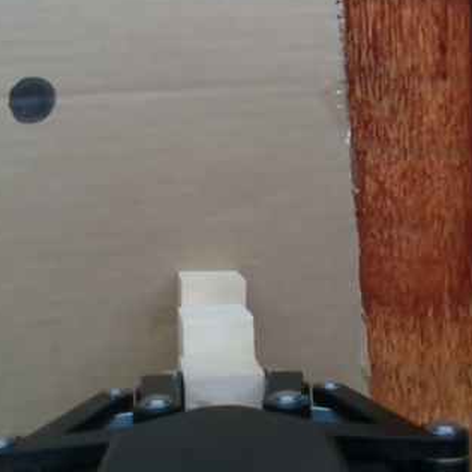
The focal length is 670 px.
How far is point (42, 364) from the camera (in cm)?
32.6
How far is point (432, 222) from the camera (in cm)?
36.1
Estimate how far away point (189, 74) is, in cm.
33.2
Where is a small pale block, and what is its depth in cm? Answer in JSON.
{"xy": [207, 286], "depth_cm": 31.6}
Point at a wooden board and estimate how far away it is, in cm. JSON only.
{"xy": [460, 0], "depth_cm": 35.9}
